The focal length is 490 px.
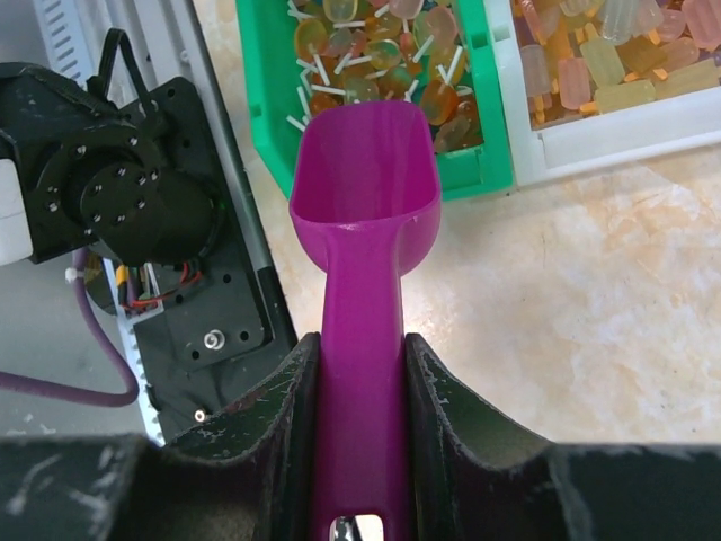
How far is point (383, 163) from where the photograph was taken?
21.8 cm

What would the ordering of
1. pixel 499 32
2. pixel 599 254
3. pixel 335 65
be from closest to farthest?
pixel 499 32
pixel 599 254
pixel 335 65

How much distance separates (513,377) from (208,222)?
0.212m

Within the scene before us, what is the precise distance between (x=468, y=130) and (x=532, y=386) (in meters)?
0.147

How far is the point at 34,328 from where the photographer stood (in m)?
0.392

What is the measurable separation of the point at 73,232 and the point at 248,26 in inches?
5.27

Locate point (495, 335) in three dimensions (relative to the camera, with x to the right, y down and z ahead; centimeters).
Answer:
(7.8, 3.8, 28.0)

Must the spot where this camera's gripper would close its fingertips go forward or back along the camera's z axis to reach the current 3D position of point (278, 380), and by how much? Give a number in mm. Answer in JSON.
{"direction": "back", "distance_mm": 46}

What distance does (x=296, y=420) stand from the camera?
0.085 meters

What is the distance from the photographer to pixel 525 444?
69 mm

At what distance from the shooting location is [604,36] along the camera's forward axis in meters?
0.243

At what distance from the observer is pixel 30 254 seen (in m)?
0.220

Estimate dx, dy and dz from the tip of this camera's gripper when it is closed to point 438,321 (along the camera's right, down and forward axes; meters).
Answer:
(0.045, 0.009, 0.142)

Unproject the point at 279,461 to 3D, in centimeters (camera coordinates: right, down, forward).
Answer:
(-1.1, 2.6, 6.7)

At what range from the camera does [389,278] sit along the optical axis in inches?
5.69

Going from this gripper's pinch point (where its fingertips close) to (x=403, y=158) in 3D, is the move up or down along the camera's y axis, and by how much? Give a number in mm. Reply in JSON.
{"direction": "up", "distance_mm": 71}

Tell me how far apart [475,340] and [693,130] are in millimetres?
152

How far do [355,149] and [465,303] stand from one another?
0.385ft

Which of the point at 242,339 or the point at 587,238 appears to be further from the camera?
the point at 242,339

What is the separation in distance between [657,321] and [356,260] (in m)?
0.192

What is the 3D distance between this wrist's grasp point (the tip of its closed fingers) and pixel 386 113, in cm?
12.4

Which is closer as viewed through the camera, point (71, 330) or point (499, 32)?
point (499, 32)

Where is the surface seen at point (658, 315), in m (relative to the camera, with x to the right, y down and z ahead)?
(0.159, 0.024, 0.252)

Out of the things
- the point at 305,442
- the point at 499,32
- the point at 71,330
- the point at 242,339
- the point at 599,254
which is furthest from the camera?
the point at 71,330

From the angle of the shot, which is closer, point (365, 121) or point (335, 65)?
point (365, 121)

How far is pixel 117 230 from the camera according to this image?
0.244 metres

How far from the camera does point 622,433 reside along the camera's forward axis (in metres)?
0.255
